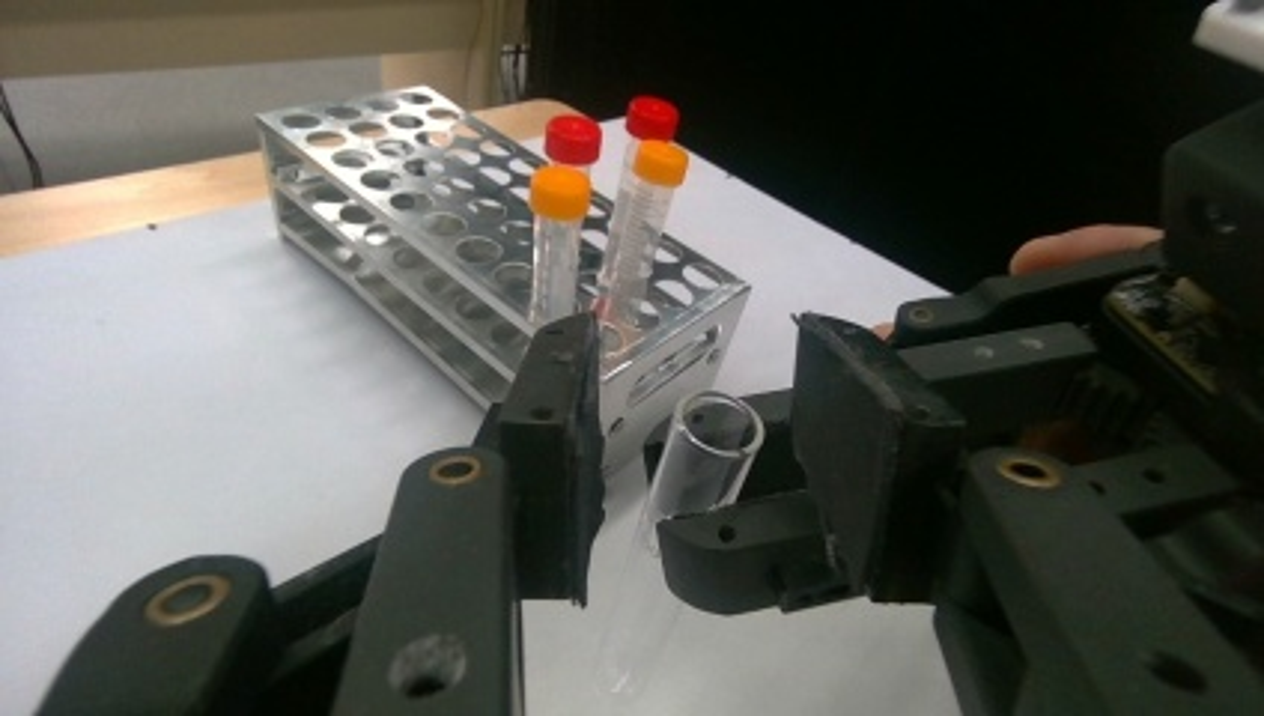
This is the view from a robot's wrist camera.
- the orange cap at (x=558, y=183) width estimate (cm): 1.9
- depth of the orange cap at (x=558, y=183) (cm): 21.5
